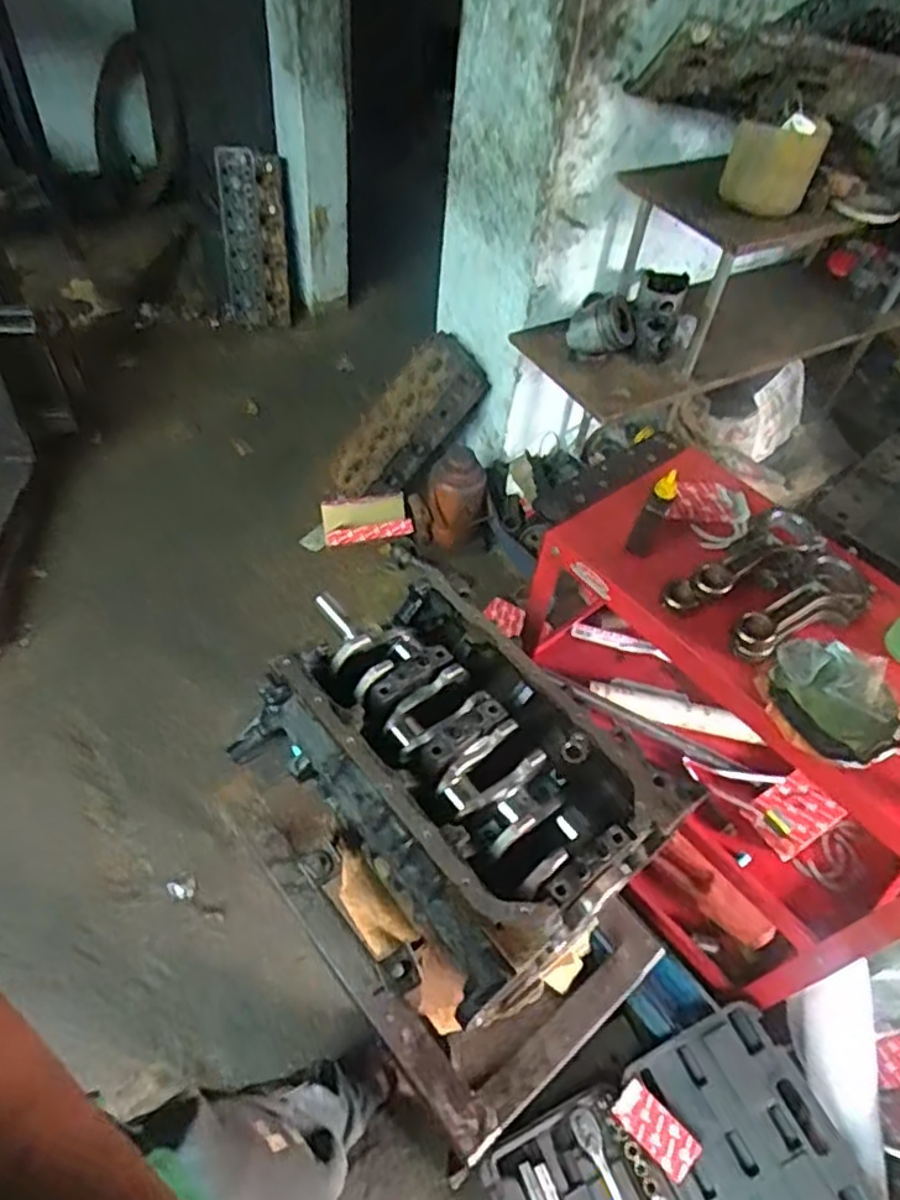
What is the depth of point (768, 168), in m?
1.263
